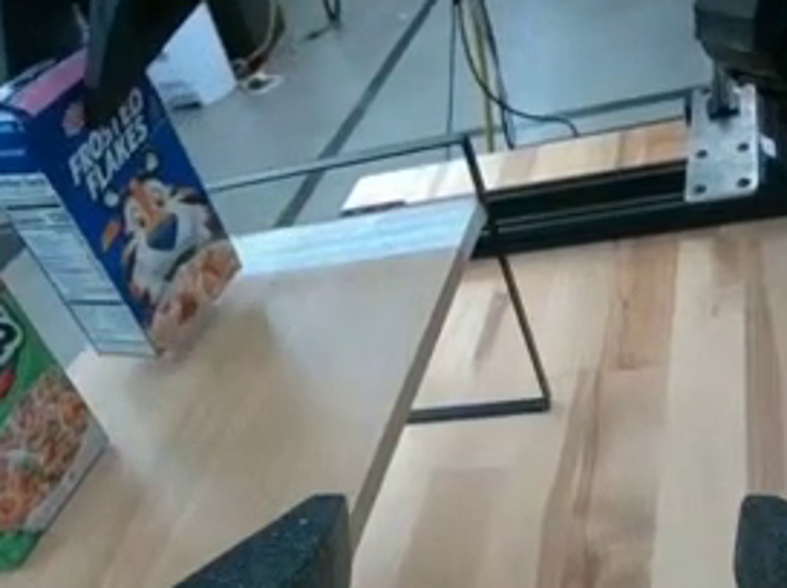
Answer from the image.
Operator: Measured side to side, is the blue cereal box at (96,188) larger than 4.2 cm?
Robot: yes
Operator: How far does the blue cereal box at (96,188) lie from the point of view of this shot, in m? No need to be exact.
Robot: approximately 0.39 m
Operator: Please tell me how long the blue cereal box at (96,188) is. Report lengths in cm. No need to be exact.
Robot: approximately 13 cm
